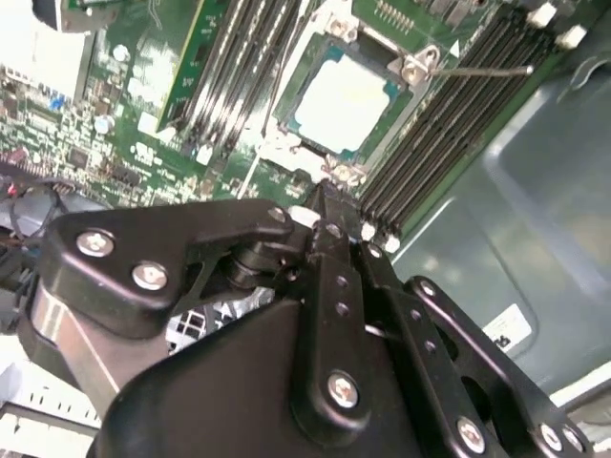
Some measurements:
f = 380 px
From where the picture was taken, pixel (577, 164) is about 17.2 cm away.
Out of pixel (195, 261) and pixel (319, 229), closest to the camera is pixel (195, 261).
The distance between the camera and pixel (594, 284) comes out to 14.0 cm.
The segment joining pixel (180, 193) and pixel (594, 284) has a length of 23.0 cm.
When pixel (489, 15) and pixel (454, 416) are compared by distance to the camera, the closer is pixel (454, 416).
